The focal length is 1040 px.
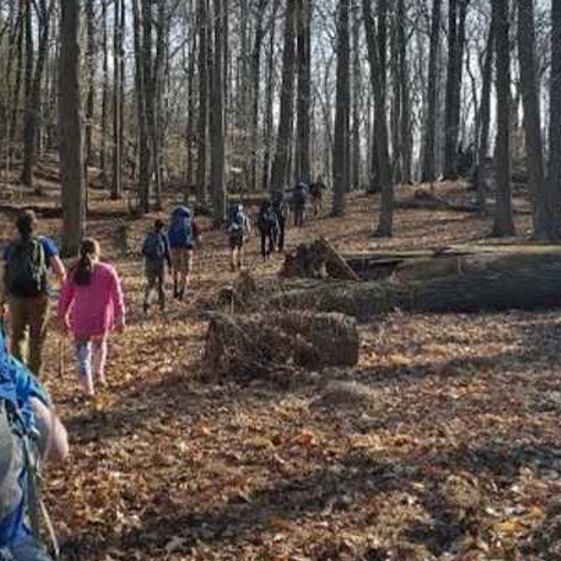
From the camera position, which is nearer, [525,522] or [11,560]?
[11,560]

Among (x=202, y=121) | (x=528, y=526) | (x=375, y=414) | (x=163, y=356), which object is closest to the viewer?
(x=528, y=526)

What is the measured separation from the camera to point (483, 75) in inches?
1583

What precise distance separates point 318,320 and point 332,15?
1612 inches

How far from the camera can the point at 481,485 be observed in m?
7.46

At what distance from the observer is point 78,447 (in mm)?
8466

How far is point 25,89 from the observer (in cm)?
4493

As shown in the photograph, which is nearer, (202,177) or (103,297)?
(103,297)

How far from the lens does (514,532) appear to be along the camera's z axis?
654cm

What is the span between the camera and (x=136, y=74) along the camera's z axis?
39.9m

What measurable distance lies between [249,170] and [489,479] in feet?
157

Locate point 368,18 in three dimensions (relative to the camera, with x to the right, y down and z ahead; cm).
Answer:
(230, -683, 2726)

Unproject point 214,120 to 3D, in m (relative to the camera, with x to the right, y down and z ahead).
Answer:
(-1.84, -4.45, 28.80)

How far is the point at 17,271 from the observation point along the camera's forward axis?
9.77 m

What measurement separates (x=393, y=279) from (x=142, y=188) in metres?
18.8

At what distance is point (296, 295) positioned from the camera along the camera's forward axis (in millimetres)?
13842

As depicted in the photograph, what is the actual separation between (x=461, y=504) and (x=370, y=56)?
2358 centimetres

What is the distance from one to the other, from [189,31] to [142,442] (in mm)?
43542

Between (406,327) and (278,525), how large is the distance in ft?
26.0

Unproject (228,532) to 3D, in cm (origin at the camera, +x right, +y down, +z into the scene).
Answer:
(-33, 158, 649)

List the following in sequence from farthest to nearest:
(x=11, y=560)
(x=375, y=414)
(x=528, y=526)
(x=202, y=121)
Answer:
(x=202, y=121) > (x=375, y=414) > (x=528, y=526) > (x=11, y=560)

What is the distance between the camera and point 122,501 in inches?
278

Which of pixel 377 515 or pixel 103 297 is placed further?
pixel 103 297
